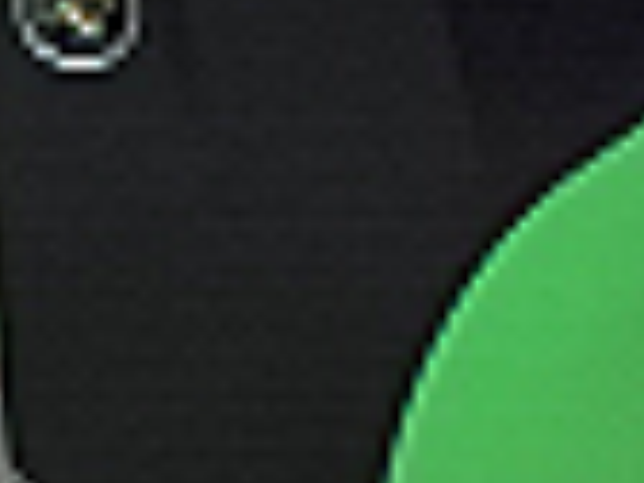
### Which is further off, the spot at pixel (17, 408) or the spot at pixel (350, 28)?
the spot at pixel (350, 28)

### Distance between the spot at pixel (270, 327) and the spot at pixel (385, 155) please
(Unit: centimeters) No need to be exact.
9 cm

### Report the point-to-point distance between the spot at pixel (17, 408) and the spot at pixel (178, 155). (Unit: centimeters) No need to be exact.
13 cm

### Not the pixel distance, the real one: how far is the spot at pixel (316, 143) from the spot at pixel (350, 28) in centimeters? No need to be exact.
6 cm

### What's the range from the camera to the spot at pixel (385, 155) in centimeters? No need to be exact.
46 cm

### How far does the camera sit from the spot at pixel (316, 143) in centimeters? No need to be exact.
46 cm

